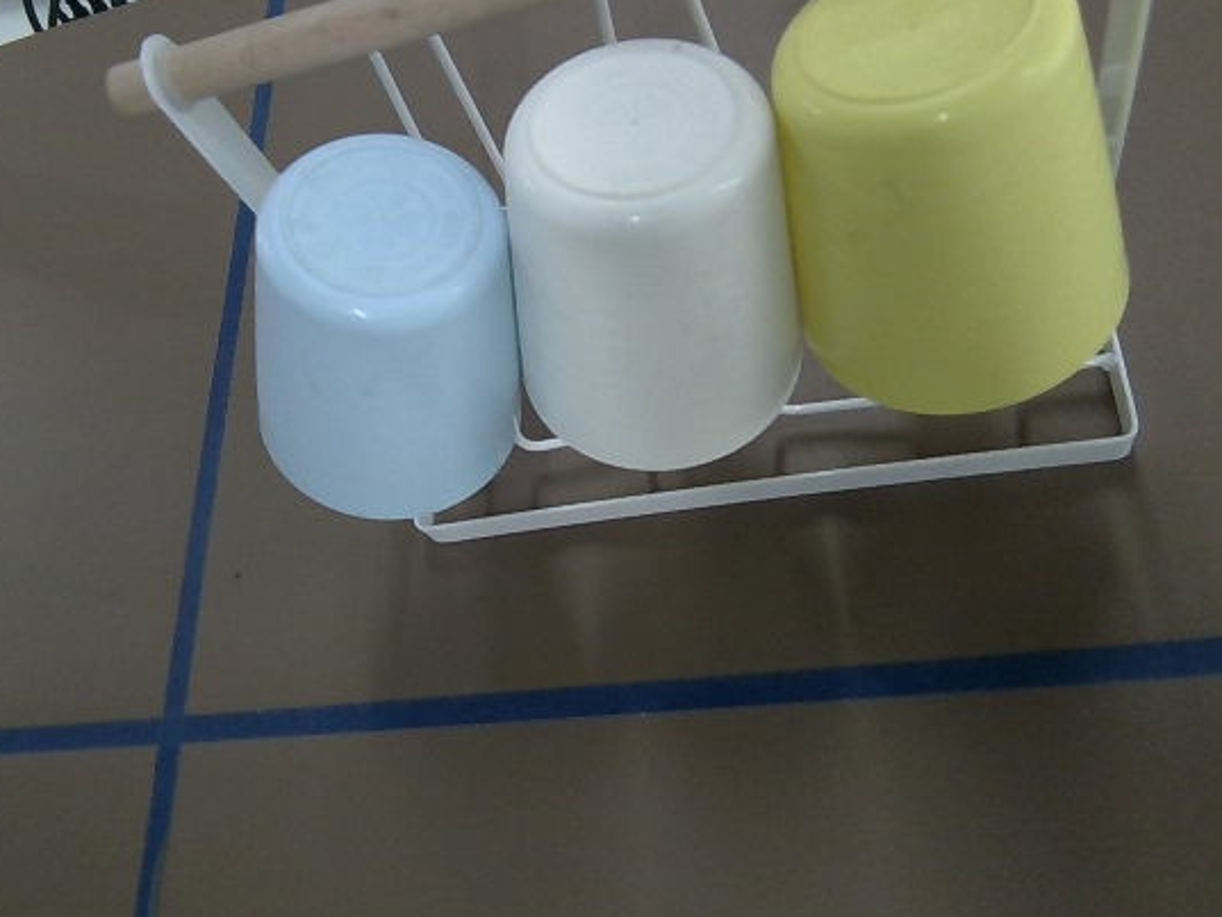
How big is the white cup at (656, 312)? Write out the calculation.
Actual span ≈ 10.0 cm
Endpoints: (627, 42), (674, 467)
Span in the image = √((674 − 627)² + (467 − 42)²) = 428 px
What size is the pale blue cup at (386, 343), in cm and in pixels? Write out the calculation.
Actual span ≈ 9.9 cm
Endpoints: (386, 135), (386, 517)
Span in the image = 517 − 135 = 382 px
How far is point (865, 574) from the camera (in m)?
0.32
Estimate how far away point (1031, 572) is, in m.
0.31
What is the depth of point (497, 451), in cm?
27.9
